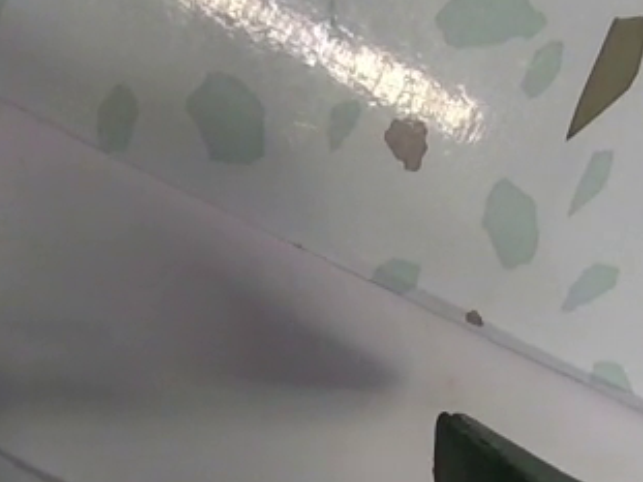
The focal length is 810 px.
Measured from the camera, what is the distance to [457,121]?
0.534ft

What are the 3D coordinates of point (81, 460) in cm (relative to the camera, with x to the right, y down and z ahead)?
(-4.9, 4.4, 15.7)

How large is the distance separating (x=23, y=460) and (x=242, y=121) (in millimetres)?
79

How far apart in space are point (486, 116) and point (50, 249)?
0.088m

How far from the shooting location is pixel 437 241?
17.0 cm

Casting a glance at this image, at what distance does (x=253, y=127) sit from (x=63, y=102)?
0.112 feet

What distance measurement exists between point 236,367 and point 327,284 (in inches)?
0.98

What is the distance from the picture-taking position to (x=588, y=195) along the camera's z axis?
179 millimetres

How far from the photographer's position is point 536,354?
0.189 m

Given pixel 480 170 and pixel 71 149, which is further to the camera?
pixel 480 170

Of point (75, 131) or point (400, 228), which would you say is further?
point (400, 228)

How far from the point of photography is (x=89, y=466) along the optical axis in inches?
6.22

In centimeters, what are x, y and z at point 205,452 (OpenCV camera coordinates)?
(-2.5, 4.5, 16.6)

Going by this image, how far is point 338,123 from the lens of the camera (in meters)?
0.154

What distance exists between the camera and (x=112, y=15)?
134 mm

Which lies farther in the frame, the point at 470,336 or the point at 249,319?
the point at 470,336

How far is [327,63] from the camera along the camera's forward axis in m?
0.150

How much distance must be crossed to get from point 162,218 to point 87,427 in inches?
1.78

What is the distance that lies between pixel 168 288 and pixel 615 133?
99 mm

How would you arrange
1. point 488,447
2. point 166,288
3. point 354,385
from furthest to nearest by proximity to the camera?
1. point 354,385
2. point 166,288
3. point 488,447

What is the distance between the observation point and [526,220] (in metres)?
0.176

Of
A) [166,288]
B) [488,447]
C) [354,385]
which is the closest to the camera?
[488,447]

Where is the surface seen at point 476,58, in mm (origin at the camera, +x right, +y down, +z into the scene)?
(29, -34, 160)
